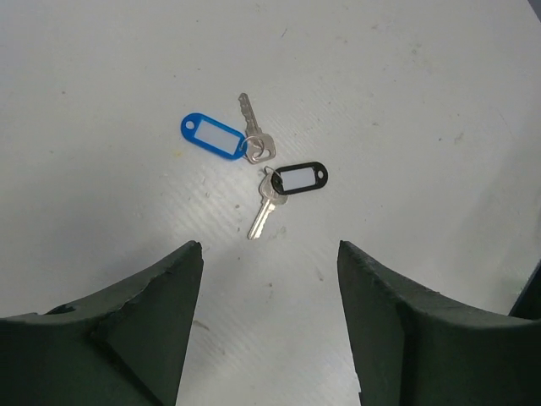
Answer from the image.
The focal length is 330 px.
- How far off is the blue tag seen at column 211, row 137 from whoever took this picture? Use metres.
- 0.235 m.
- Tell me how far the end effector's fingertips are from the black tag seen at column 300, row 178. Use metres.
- 0.118 m.
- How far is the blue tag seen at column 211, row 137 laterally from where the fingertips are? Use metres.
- Left 0.043 m.
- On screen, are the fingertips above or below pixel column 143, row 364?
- Above.
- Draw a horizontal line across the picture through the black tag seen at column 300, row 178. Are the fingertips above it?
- No.
